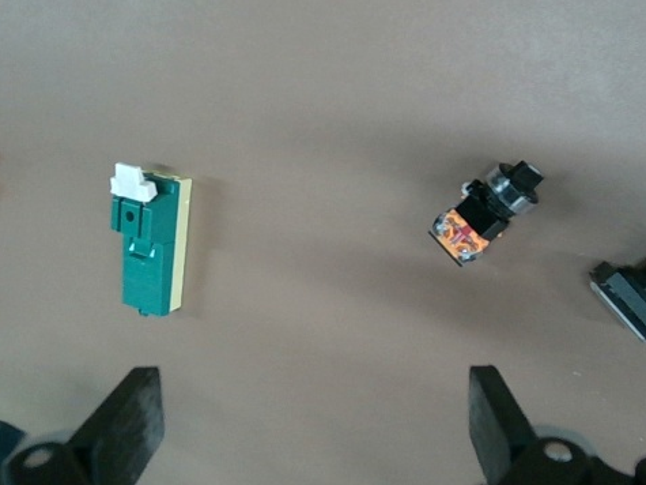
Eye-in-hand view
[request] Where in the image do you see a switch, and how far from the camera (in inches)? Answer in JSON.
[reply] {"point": [151, 241], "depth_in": 17.0}
